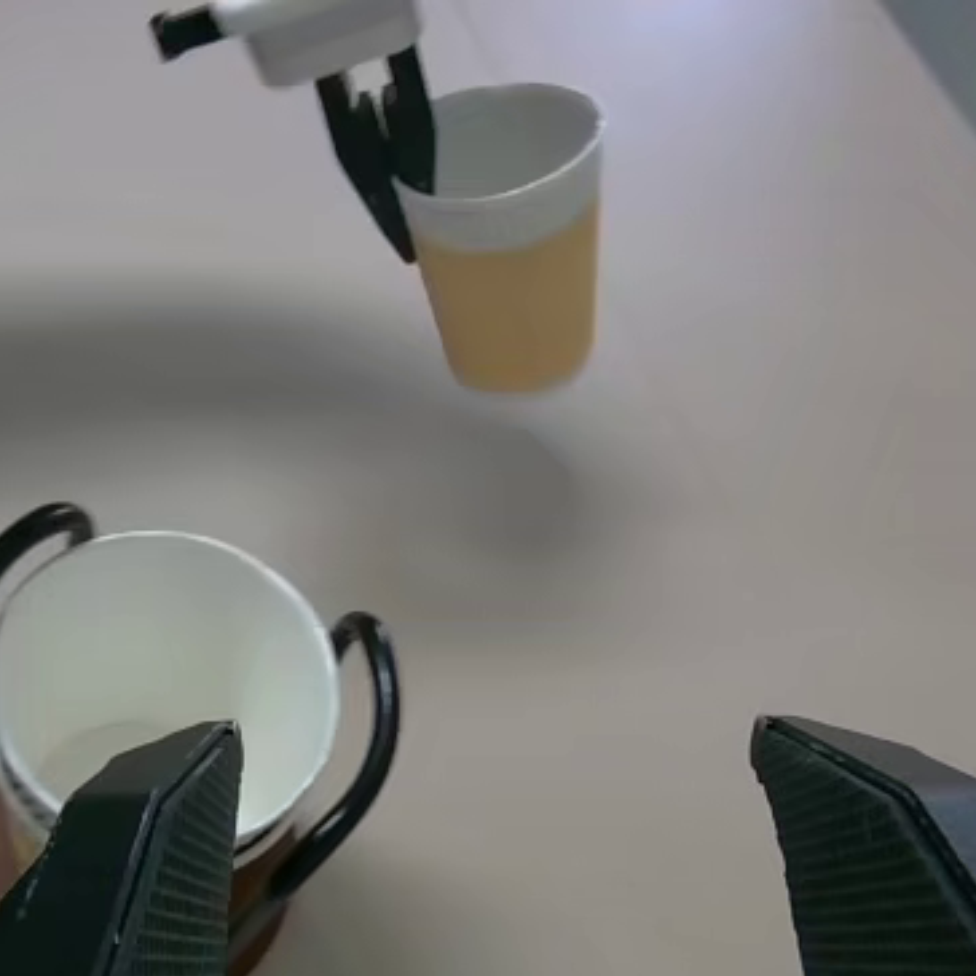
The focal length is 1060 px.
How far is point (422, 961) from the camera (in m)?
0.329
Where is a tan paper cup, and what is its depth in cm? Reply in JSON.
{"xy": [502, 229], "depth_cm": 33.1}
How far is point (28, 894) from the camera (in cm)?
7.1
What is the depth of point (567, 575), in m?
0.421
